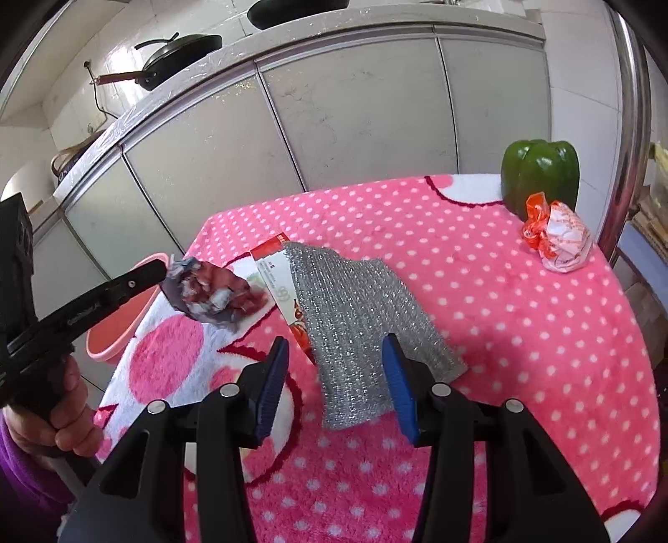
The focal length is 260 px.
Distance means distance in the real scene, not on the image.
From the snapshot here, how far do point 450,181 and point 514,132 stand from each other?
19.96 inches

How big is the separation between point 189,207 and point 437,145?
631mm

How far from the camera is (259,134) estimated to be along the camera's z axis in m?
0.475

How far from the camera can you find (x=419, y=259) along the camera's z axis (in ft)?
0.687

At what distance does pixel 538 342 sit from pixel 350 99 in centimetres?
52.9

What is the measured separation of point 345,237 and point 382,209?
0.056 m

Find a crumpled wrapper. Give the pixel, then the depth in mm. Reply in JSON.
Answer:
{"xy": [213, 293], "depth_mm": 189}

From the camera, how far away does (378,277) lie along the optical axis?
0.186 m

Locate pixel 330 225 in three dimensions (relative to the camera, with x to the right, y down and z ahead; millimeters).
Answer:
(-5, -55, 279)

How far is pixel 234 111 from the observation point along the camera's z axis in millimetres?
429

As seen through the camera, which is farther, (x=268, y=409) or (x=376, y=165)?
(x=376, y=165)

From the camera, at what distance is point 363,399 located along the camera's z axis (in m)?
0.132

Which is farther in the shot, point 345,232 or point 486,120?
point 486,120

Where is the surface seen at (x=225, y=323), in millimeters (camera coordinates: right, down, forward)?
(-100, 45, 219)

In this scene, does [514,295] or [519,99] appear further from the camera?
[519,99]

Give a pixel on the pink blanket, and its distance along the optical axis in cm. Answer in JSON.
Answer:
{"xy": [522, 318], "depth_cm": 14.2}

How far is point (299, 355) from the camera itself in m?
0.177

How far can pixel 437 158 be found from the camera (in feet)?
1.797

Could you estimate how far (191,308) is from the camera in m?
0.186
